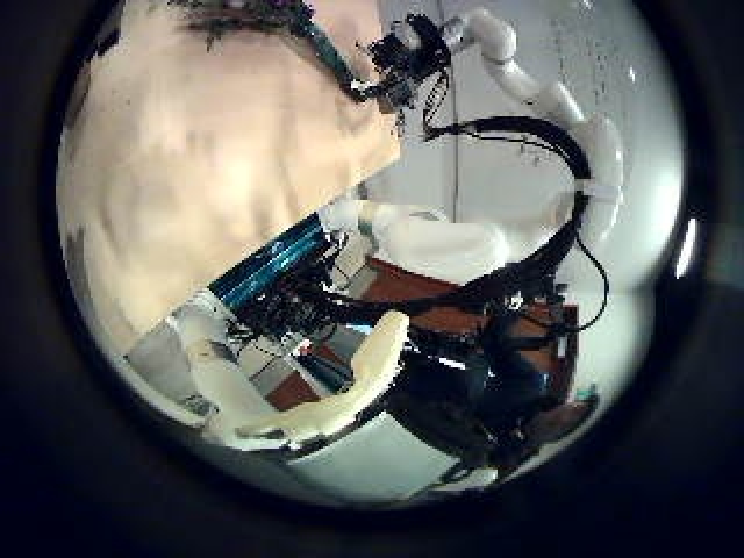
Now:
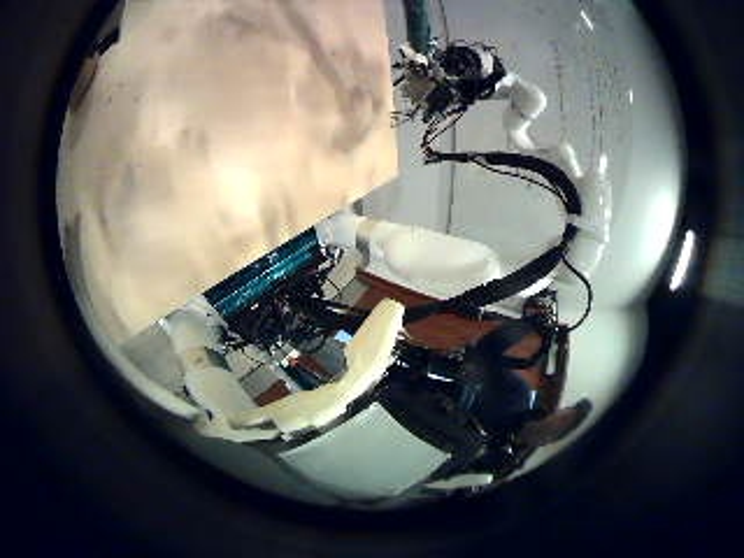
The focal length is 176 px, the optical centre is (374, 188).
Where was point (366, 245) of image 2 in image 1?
[368, 230]
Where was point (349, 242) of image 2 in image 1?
[353, 227]
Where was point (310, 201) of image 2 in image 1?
[310, 188]
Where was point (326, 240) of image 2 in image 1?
[330, 226]
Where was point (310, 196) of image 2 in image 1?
[309, 183]
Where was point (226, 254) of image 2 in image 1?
[228, 248]
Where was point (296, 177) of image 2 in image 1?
[293, 165]
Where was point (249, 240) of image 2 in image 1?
[251, 232]
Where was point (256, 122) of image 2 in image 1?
[248, 112]
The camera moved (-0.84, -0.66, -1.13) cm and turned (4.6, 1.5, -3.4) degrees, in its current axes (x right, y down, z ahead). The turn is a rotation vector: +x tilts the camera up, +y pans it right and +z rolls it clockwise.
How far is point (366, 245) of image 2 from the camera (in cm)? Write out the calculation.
Match in image 1: (368, 230)
Lens distortion: small
Without the rotation = (368, 230) rotated by (-4.6, -1.5, 3.4) degrees = (360, 245)
Shift in x = 360 - 366 = -6 px, too small to triangulate
Estimated depth ≈ 39.4 cm
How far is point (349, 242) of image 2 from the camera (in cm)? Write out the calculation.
Match in image 1: (353, 227)
Lens distortion: small
Without the rotation = (353, 227) rotated by (-4.6, -1.5, 3.4) degrees = (345, 241)
Shift in x = 345 - 349 = -4 px, too small to triangulate
Estimated depth ≈ 43.2 cm
